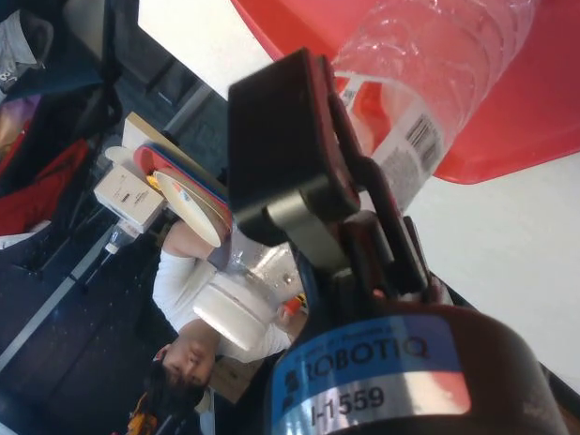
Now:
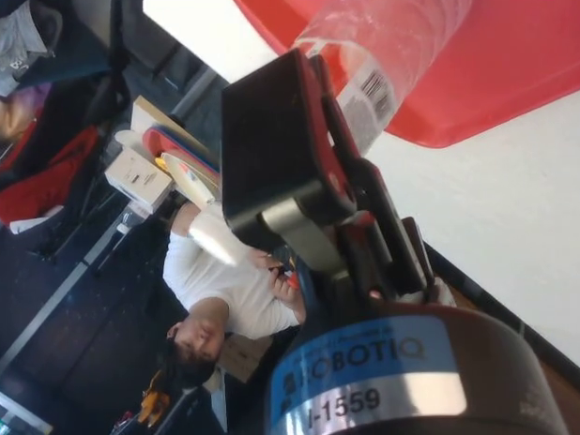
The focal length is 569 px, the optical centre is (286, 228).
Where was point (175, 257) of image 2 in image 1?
[166, 277]
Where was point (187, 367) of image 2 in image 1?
[175, 390]
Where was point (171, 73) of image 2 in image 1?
[165, 88]
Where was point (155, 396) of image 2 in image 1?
[142, 418]
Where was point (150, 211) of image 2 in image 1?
[140, 230]
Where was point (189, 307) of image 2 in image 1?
[178, 329]
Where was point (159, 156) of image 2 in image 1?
[151, 174]
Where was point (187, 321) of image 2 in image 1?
[176, 343]
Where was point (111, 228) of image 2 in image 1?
[99, 242]
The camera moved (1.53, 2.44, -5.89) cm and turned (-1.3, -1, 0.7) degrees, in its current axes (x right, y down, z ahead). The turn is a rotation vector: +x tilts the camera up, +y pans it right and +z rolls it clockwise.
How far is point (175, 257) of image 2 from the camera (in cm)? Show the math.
Match in image 1: (166, 277)
Lens distortion: small
Corrected for the turn = (166, 277) rotated by (1.3, 1, -0.7) degrees = (177, 265)
Disparity in y = 265 − 257 = 8 px, too small to triangulate
Estimated depth ≈ 199.5 cm
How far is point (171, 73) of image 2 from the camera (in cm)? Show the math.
Match in image 1: (165, 88)
Lens distortion: small
Corrected for the turn = (165, 88) rotated by (1.3, 1, -0.7) degrees = (173, 76)
Disparity in y = 76 − 73 = 3 px, too small to triangulate
Estimated depth ≈ 170.5 cm
